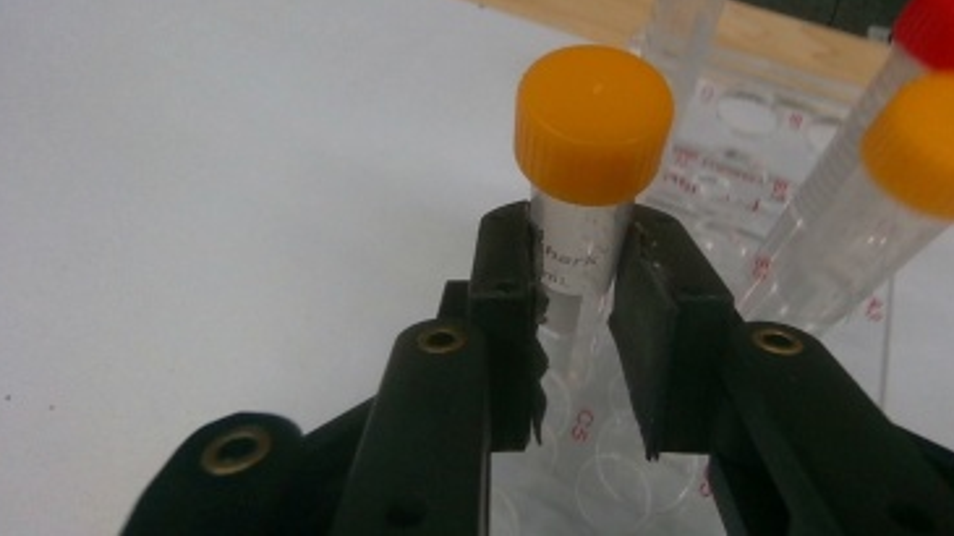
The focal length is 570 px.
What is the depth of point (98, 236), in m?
0.210
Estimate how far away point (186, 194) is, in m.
0.222
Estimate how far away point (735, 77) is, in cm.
28.5
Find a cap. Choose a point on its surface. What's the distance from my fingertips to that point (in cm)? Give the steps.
Where the fingertips would meet: at (564, 254), depth ≈ 11.2 cm
Cap: at (594, 103), depth ≈ 6.0 cm
Forward = object depth - fingertip depth = 6.0 - 11.2 = -5.2 cm
Right of the fingertips ≈ -0.1 cm
Down from the fingertips ≈ -1.9 cm
Total distance = √(forward² + right² + down²) = √((-5.2)² + (-0.1)² + (-1.9)²) = 5.5 cm
